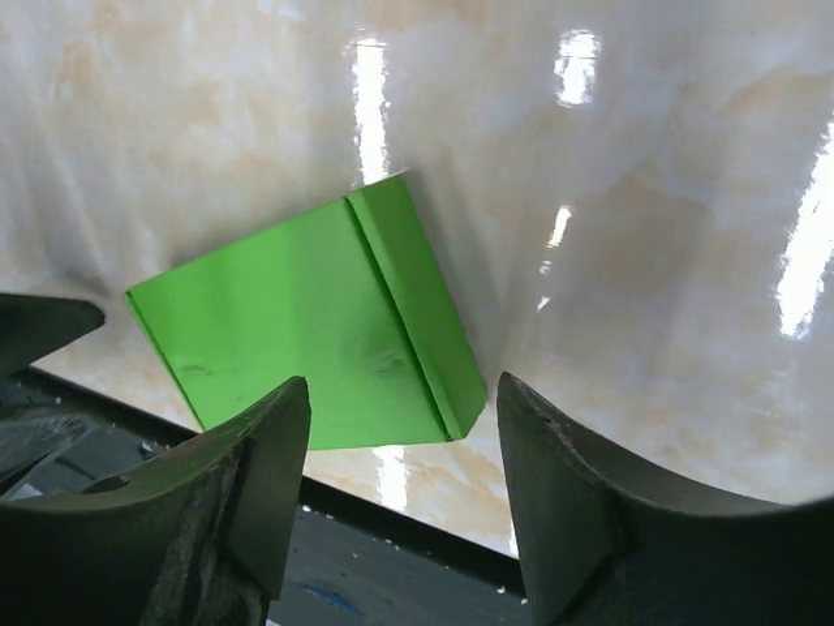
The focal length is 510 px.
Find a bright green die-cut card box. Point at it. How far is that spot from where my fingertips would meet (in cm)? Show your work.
Where the fingertips would meet: pixel (404, 386), depth ≈ 14.9 cm
Bright green die-cut card box: pixel (331, 296), depth ≈ 15.5 cm
Ahead = object depth − fingertip depth = 15.5 − 14.9 = 0.6 cm
Right of the fingertips ≈ -2.2 cm
Down from the fingertips ≈ -2.6 cm
Total distance = √(ahead² + right² + down²) = √(0.6² + (-2.2)² + (-2.6)²) = 3.5 cm
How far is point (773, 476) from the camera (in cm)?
14.5
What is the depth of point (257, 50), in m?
0.160
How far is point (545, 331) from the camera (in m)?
0.157
